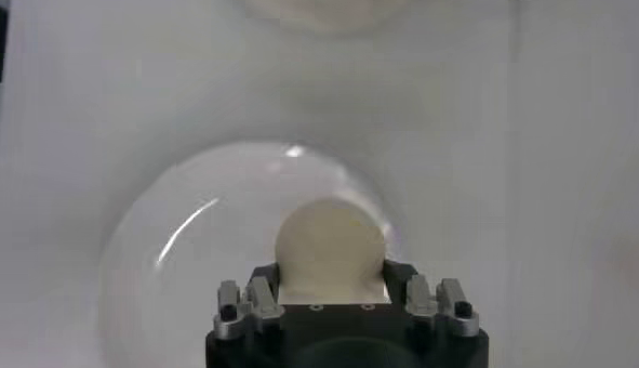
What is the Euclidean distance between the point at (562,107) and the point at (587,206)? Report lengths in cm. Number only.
12.4

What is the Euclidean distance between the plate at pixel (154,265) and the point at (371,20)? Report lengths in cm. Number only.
37.2

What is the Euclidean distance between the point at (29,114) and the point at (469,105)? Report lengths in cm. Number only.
49.8

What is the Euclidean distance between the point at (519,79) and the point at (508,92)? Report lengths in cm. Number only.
2.3

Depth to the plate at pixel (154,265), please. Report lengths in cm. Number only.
34.9

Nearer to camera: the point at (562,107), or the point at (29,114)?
point at (29,114)

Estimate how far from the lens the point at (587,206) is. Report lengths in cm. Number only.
39.9

